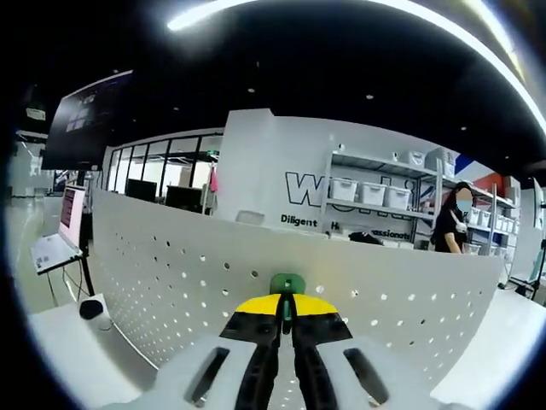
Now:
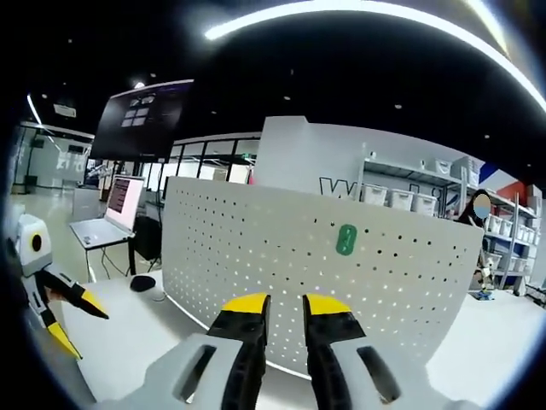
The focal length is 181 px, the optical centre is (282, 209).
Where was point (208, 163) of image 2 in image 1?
[174, 161]
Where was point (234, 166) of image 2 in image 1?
[198, 163]
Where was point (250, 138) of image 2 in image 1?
[213, 134]
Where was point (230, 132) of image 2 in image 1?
[194, 129]
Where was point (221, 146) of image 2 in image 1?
[185, 143]
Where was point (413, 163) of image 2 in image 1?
[384, 155]
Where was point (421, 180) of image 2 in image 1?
[392, 172]
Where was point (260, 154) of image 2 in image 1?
[223, 150]
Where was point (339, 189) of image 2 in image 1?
[306, 183]
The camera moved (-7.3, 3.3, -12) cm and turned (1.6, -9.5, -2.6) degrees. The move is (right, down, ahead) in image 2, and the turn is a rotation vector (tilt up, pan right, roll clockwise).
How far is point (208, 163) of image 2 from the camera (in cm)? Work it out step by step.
Match in image 1: (174, 161)
Lens distortion: too large to triangulate
Estimated depth ≈ 424.3 cm
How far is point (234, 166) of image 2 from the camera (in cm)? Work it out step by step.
Match in image 1: (198, 163)
Lens distortion: too large to triangulate
Estimated depth ≈ 393.2 cm
